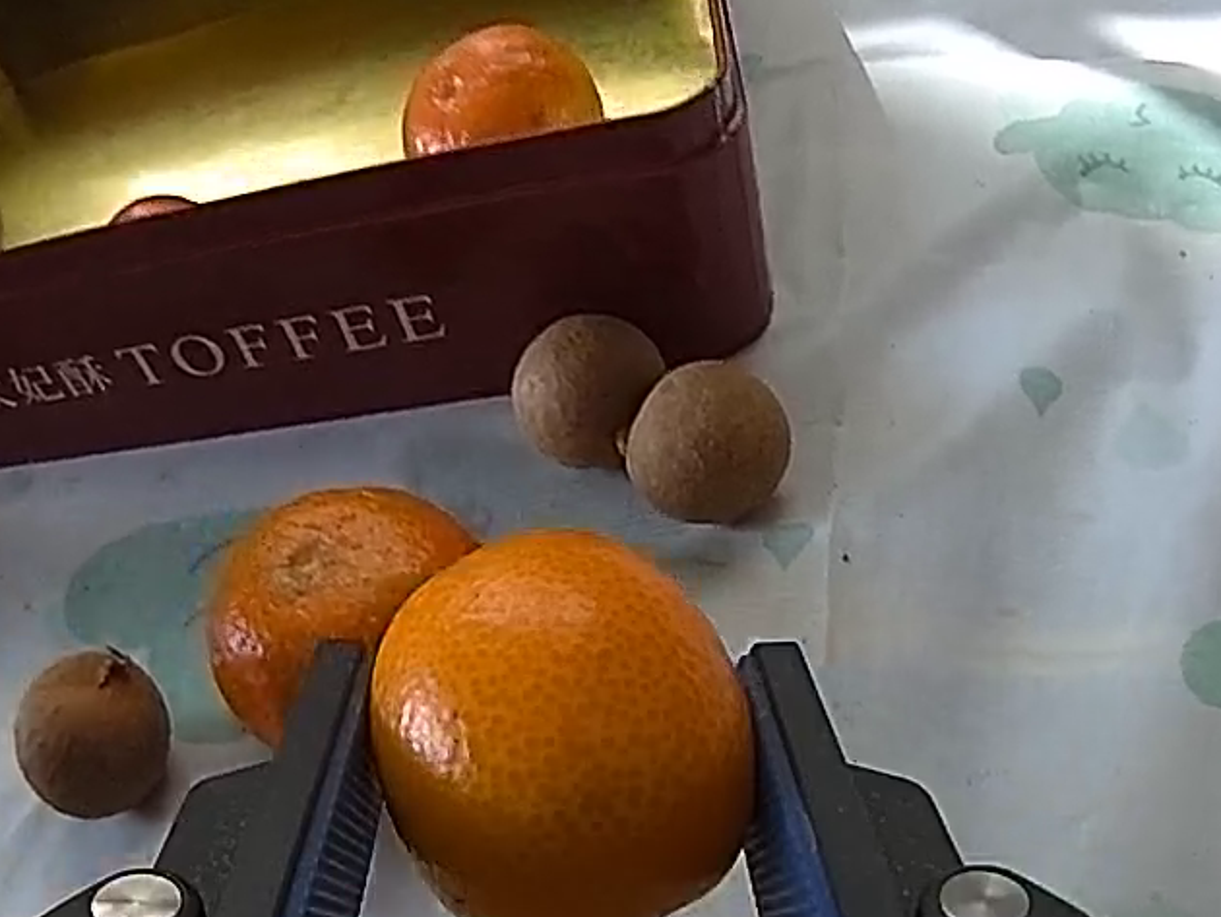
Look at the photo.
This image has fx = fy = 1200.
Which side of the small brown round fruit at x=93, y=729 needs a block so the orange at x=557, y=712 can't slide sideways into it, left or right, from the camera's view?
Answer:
Right
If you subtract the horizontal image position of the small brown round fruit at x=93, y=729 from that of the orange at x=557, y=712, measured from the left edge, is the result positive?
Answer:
Yes
